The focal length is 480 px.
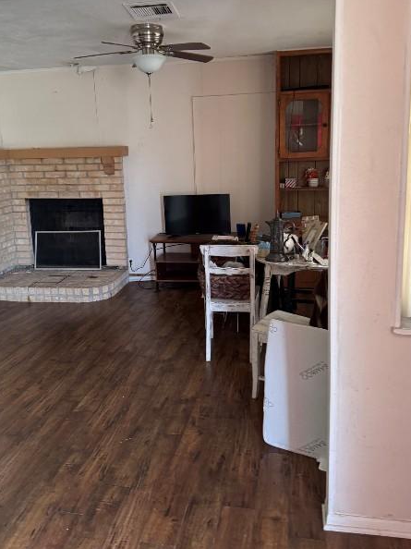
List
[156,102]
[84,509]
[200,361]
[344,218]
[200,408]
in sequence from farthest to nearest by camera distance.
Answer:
1. [156,102]
2. [200,361]
3. [200,408]
4. [84,509]
5. [344,218]

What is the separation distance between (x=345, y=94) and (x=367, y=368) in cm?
106

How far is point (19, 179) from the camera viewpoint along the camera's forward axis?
5.70 m

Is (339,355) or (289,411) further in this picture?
(289,411)

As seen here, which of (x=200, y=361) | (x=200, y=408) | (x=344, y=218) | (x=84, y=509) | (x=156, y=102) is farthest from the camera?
(x=156, y=102)

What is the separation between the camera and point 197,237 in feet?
17.6

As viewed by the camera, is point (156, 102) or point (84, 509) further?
point (156, 102)

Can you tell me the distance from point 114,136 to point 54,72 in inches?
40.0

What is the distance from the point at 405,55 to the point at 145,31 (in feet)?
7.86

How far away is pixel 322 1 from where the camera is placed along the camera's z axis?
3087 millimetres

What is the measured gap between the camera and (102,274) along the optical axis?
5609mm

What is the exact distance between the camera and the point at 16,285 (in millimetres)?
5331

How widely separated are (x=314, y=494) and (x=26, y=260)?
4.75 metres

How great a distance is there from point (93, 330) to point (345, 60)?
3.33m

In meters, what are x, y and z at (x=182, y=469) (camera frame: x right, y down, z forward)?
(-0.12, 0.98, 2.49)

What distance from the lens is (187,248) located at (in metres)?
5.68

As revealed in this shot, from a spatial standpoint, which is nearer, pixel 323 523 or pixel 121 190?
pixel 323 523

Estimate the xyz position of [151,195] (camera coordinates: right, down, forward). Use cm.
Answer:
(-63, -93, 563)

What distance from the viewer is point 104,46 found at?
13.9 ft

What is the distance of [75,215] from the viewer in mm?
5795

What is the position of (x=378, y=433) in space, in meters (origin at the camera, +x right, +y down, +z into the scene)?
(0.69, 0.64, 2.02)

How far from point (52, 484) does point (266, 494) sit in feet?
3.40

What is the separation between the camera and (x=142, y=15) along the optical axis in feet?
10.4
